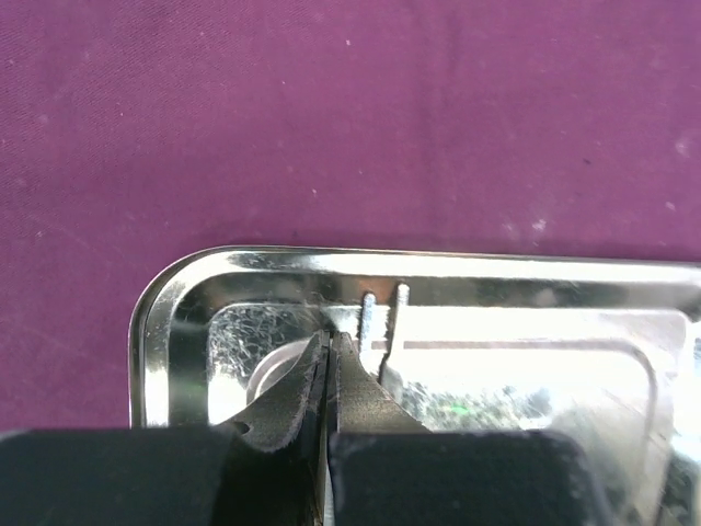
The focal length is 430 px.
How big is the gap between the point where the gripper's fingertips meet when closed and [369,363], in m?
0.021

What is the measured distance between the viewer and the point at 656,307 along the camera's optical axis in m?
0.174

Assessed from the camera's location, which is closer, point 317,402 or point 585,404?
point 317,402

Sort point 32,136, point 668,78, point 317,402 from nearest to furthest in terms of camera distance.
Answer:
point 317,402, point 32,136, point 668,78

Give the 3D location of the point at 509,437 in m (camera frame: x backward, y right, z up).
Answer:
(-0.034, 0.012, -0.014)

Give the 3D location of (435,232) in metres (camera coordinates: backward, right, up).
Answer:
(-0.158, 0.029, 0.012)

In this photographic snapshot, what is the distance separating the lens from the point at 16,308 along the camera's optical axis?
0.461 ft

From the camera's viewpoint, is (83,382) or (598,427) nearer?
(83,382)

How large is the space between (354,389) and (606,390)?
13.8 centimetres

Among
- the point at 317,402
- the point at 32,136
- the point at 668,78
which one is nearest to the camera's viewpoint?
the point at 317,402

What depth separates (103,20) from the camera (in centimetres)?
13.3

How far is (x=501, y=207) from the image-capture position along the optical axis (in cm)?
16.1

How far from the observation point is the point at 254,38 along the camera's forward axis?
14.0 centimetres

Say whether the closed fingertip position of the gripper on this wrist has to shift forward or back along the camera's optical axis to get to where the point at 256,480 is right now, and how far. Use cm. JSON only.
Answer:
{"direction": "back", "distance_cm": 10.7}

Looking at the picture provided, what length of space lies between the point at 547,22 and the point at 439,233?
86 millimetres

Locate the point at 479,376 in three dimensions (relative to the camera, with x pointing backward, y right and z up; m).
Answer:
(-0.167, 0.048, -0.043)

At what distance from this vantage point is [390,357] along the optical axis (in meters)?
0.161

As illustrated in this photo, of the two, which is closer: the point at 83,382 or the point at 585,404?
the point at 83,382

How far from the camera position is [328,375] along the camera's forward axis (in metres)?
0.103

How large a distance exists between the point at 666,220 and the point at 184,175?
7.34 inches

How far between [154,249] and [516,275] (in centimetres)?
13.1

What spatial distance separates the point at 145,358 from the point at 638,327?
0.191m

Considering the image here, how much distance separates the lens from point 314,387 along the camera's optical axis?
0.312 feet

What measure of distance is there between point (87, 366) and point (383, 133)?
0.432 ft

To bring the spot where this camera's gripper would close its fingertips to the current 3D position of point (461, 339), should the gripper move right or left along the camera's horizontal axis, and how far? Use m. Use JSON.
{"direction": "right", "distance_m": 0.048}

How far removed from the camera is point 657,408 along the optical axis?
0.183m

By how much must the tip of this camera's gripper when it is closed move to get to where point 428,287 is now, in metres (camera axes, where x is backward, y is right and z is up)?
(-0.010, 0.034, 0.017)
